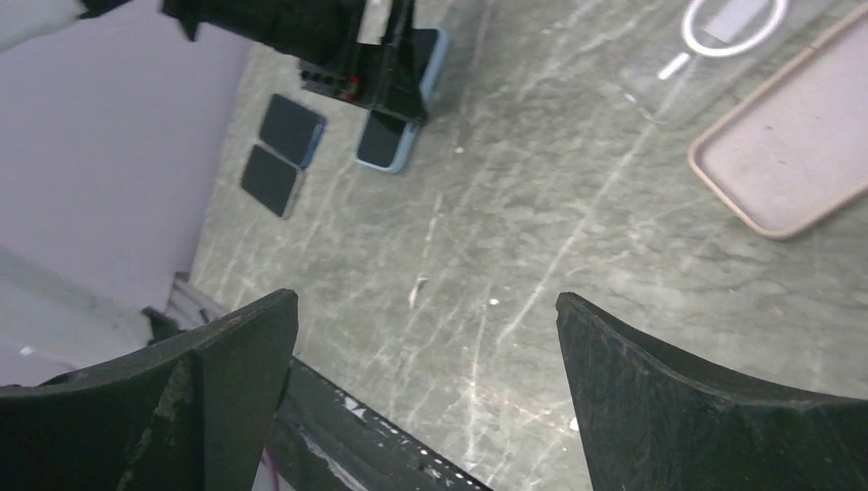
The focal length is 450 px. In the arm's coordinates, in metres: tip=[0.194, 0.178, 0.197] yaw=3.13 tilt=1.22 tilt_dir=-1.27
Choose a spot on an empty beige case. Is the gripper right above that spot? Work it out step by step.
Empty beige case: at (787, 165)
Spot straight below the gripper: (620, 323)
Gap right in the image ~ 0.101 m
Gap up in the image ~ 0.083 m
Image right, in the arm's axes = (cos(yaw), sin(yaw)) = (cos(3.13), sin(3.13)) = (-1.000, 0.012)
Image up, in the arm's axes = (-sin(yaw), cos(yaw)) = (-0.012, -1.000)
Move = gap right * image right + gap up * image up = 0.101 * (-1.000, 0.012) + 0.083 * (-0.012, -1.000) = (-0.102, -0.082) m
New position = tip + move = (0.194, 0.178) + (-0.102, -0.082) = (0.092, 0.096) m
Distance to move = sqrt((-0.102)**2 + (-0.082)**2) = 0.131 m
Lined up (within 0.02 m)? 0.131 >= 0.02, so no
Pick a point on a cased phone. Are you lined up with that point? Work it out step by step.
Cased phone: at (387, 143)
Spot straight below the gripper: (620, 323)
Gap right in the image ~ -0.212 m
Gap up in the image ~ 0.188 m
Image right, in the arm's axes = (cos(yaw), sin(yaw)) = (cos(3.13), sin(3.13)) = (-1.000, 0.012)
Image up, in the arm's axes = (-sin(yaw), cos(yaw)) = (-0.012, -1.000)
Move = gap right * image right + gap up * image up = -0.212 * (-1.000, 0.012) + 0.188 * (-0.012, -1.000) = (0.210, -0.191) m
New position = tip + move = (0.194, 0.178) + (0.210, -0.191) = (0.404, -0.013) m
Distance to move = sqrt(0.210**2 + (-0.191)**2) = 0.284 m
Lined up (within 0.02 m)? 0.284 >= 0.02, so no
